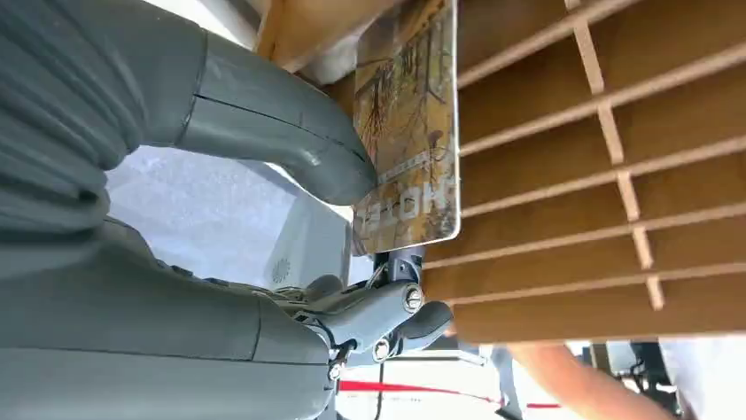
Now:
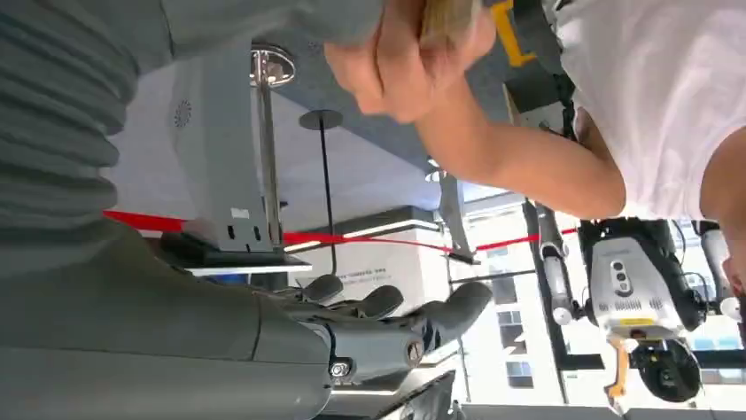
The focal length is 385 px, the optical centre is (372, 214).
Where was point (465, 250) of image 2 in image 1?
[515, 408]
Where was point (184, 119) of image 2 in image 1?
[281, 275]
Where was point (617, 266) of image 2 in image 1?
out of view
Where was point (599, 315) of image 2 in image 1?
out of view
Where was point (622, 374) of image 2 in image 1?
out of view
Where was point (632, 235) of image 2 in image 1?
out of view
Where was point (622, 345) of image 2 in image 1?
out of view
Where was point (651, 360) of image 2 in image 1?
out of view
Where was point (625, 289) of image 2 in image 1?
out of view
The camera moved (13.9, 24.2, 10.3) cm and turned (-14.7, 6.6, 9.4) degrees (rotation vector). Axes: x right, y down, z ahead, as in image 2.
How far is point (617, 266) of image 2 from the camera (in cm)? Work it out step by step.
In image 1: out of view, so can't triangulate
Depth by eye ≈ 153.6 cm
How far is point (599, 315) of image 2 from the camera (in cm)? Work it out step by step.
In image 1: out of view, so can't triangulate
Depth by eye ≈ 157.7 cm
